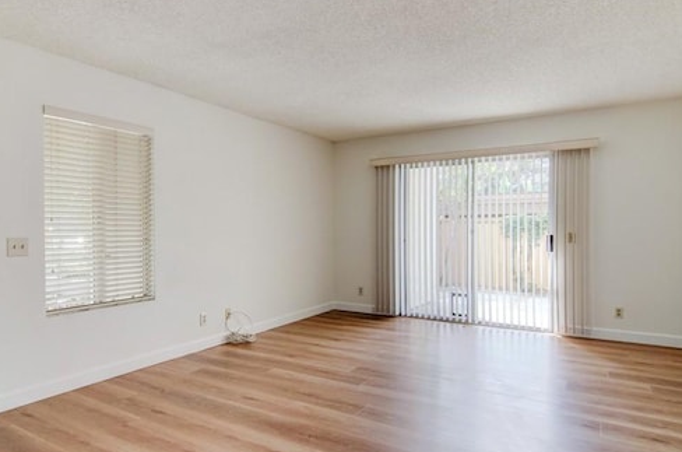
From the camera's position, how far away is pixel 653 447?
251 centimetres

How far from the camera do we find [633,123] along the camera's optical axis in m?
4.90

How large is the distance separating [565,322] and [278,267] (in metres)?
3.39

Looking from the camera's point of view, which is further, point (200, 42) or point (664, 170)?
point (664, 170)

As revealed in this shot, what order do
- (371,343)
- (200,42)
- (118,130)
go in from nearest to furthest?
(200,42), (118,130), (371,343)

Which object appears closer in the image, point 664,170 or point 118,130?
point 118,130

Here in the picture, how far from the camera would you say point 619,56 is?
3.50m

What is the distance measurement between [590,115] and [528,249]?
5.28 feet

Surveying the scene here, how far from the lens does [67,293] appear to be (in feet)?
10.9

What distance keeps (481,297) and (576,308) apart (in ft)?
3.39

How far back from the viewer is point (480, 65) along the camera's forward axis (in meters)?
3.62

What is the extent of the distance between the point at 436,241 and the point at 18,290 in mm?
4595

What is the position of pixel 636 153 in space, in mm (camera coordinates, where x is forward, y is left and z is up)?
(4885, -3102, 763)

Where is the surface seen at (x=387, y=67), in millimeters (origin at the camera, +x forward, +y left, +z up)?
(3658, -372, 1276)

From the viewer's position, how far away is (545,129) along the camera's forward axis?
5.29 meters

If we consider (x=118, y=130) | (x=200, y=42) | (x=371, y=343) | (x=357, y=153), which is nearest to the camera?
(x=200, y=42)

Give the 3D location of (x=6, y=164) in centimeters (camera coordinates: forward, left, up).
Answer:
(296, 230, 42)

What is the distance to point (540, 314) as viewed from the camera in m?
5.30

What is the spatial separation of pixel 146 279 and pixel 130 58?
1869 millimetres

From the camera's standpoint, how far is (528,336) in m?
5.05

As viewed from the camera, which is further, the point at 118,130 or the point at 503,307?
the point at 503,307

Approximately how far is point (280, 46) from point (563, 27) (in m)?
1.88

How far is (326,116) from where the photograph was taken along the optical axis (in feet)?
17.2
